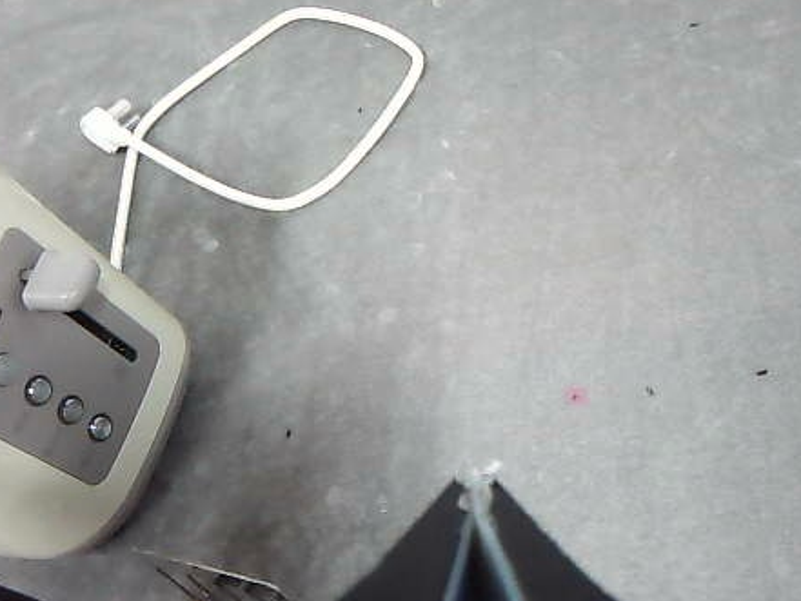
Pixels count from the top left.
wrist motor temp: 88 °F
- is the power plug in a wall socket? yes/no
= No, the plug is lying loose on the grey surface.
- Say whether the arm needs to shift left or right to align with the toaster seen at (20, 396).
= left
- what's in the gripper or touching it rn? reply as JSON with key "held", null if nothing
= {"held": null}
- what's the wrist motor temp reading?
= The wrist motor temp reads 88 °F.
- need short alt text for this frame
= A cream toaster with its white cord looped on a scuffed grey surface, seen from above a gripper.
